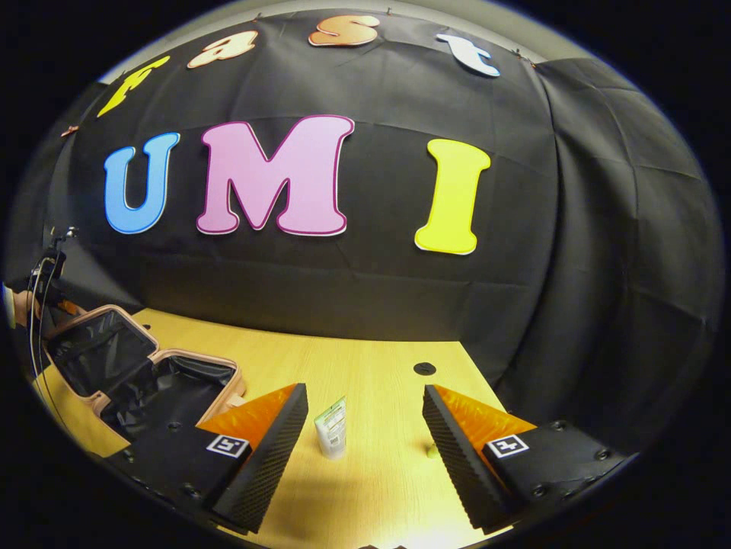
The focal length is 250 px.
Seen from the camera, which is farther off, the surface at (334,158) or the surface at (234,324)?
The surface at (234,324)

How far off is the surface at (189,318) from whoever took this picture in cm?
62.6 cm

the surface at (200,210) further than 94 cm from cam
No

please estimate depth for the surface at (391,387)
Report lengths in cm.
46.5 cm

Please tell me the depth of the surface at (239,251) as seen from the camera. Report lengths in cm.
51.8 cm

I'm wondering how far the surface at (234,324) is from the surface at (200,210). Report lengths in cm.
37.8 cm

